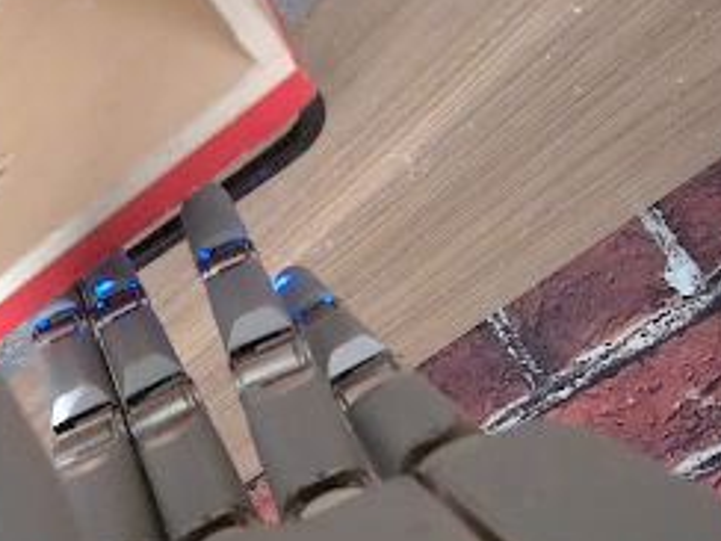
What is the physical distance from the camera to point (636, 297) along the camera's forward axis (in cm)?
41.8

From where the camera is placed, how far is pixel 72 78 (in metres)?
0.15

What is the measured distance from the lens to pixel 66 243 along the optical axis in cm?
12.9

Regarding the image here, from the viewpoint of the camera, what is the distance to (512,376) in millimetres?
446

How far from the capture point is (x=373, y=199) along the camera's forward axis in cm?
32.0

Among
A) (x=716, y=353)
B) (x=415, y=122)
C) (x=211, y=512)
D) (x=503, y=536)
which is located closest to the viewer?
(x=503, y=536)

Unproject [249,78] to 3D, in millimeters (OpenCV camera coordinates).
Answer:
(-22, -33, 128)

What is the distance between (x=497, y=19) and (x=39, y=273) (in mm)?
197

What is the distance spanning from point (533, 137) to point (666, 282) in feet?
0.43

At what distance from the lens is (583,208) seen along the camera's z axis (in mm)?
399

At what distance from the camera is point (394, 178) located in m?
0.32

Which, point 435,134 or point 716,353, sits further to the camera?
point 716,353

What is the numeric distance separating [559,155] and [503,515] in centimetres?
29.6

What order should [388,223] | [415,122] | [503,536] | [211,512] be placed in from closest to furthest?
[503,536]
[211,512]
[415,122]
[388,223]

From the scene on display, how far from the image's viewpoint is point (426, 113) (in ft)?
0.96

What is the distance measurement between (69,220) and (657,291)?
355 mm

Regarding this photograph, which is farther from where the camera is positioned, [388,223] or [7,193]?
[388,223]

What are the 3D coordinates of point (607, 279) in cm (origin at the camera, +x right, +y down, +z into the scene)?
(13.2, 0.9, 43.0)

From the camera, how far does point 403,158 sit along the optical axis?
306 mm

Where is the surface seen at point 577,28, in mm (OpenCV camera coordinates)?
(74, -80, 293)

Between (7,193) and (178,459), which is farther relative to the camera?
(7,193)

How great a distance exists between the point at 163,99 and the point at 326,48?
12.0 cm

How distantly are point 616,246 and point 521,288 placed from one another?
0.168 ft
